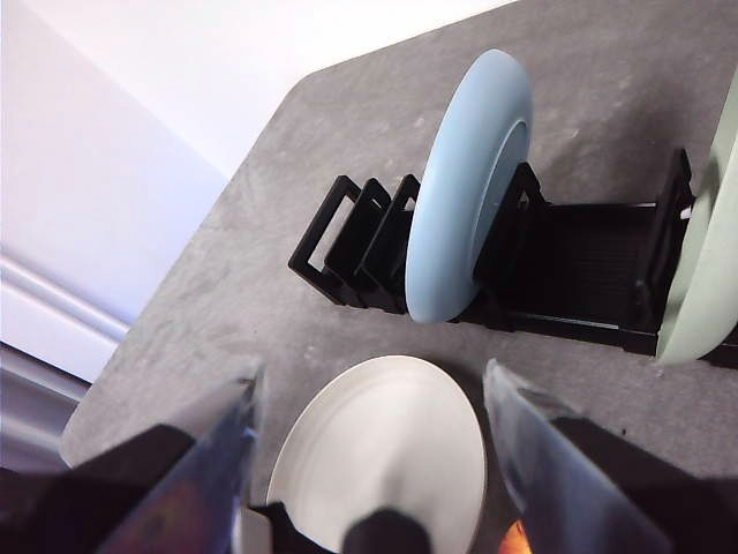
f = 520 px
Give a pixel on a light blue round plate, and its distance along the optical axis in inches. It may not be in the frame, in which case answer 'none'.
467,186, 11.7 in

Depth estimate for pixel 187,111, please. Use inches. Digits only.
50.9

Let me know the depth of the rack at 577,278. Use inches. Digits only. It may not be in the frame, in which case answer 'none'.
15.7

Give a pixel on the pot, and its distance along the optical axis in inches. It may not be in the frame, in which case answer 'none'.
none

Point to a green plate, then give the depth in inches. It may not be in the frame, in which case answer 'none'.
703,278, 8.1 in

